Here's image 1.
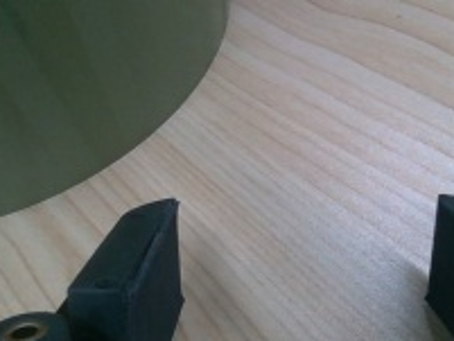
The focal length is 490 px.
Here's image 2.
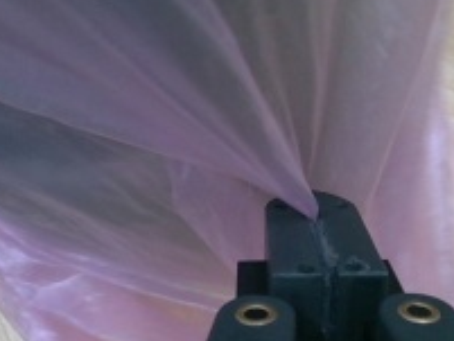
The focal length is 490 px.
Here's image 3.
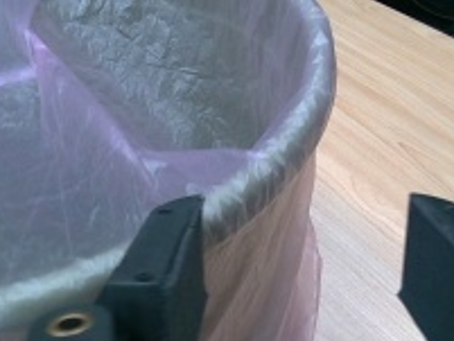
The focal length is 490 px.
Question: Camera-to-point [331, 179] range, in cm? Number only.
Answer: 39.6

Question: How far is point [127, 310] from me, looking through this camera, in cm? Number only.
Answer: 6.8

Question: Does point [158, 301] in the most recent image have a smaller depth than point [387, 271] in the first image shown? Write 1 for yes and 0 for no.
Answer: 1

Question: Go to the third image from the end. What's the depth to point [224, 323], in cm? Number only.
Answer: 10.6

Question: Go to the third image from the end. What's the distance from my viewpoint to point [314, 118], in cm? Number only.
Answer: 13.6

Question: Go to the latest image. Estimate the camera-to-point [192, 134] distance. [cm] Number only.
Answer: 25.1

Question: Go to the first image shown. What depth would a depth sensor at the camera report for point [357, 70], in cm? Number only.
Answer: 14.4

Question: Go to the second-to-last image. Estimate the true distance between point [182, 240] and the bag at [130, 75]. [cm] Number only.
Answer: 7.3

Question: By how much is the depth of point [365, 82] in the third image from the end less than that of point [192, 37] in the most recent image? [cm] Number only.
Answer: 10.2

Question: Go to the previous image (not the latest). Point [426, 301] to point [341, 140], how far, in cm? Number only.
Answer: 6.2

